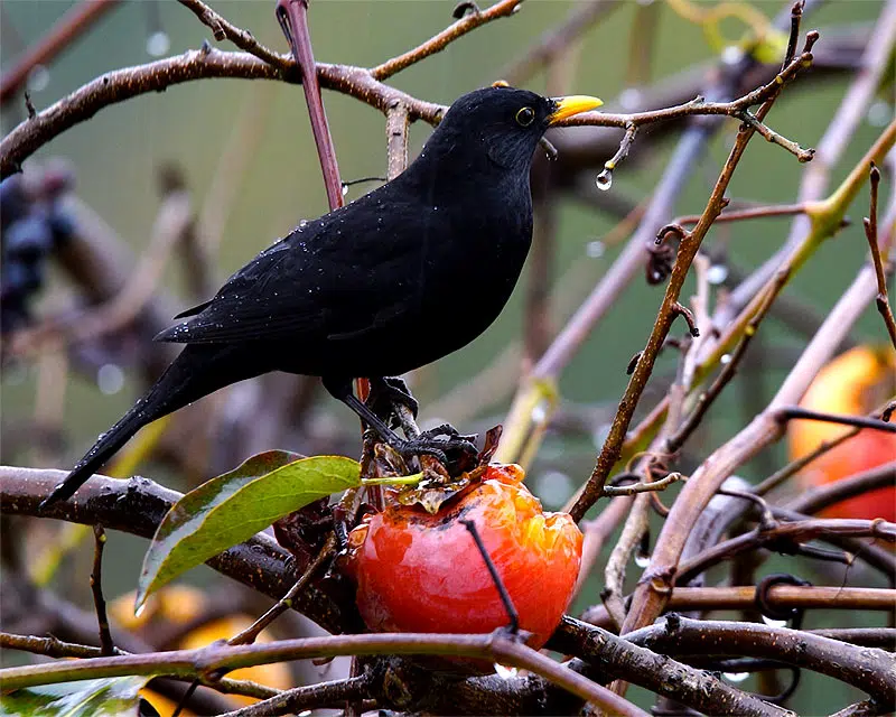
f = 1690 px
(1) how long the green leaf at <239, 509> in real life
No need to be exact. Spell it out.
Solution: Sixty-six millimetres
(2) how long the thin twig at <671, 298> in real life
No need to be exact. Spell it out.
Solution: One hundred fifty-eight millimetres
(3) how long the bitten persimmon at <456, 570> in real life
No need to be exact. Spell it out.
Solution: Sixty-six millimetres
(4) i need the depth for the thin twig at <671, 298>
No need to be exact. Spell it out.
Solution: Four hundred ninety-seven millimetres
